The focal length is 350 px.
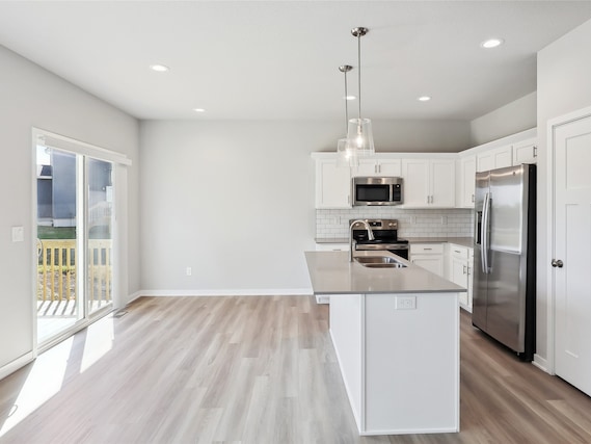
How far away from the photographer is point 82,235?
411 centimetres

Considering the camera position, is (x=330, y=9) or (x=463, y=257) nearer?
(x=330, y=9)

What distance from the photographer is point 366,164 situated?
16.5ft

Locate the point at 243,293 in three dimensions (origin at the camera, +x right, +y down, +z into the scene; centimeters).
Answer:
(-80, 111, 539)

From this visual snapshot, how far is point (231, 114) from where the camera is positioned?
4969 millimetres

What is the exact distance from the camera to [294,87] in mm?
3849

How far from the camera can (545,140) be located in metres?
2.77

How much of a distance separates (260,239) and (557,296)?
378 centimetres

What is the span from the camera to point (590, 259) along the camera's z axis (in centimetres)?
237

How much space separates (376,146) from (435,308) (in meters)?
3.76

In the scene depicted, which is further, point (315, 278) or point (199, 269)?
point (199, 269)

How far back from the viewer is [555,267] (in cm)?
269

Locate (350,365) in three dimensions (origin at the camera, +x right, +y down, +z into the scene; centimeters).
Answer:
(38, 99, 239)

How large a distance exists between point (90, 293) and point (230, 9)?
3709 mm

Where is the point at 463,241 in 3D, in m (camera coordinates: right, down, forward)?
(2.36, 0.28, 4.77)

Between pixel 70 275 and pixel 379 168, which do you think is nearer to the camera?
pixel 70 275

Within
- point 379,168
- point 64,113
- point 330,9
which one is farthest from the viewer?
point 379,168

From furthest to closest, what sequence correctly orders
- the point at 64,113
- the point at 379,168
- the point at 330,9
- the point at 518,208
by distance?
the point at 379,168 → the point at 64,113 → the point at 518,208 → the point at 330,9

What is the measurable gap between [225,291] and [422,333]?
12.5 ft

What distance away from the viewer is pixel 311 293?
539cm

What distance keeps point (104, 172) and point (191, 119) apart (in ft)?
4.79

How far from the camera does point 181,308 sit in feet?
15.6

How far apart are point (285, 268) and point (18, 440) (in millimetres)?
3651
